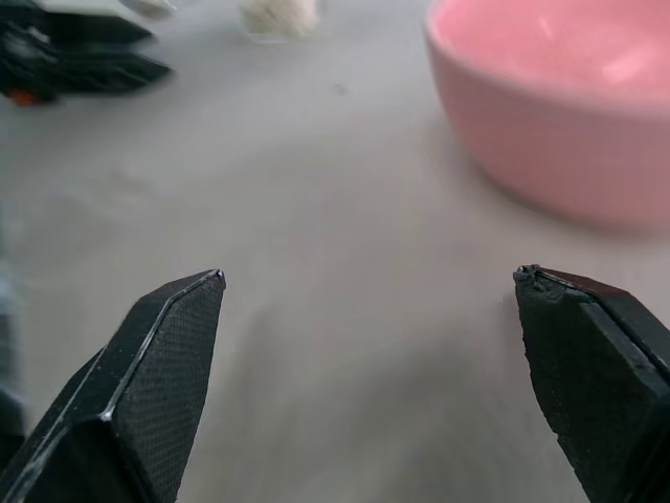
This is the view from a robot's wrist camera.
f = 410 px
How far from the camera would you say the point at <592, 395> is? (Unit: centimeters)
6.8 centimeters

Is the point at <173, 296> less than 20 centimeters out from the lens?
yep

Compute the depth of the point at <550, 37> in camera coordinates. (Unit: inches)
6.8 inches

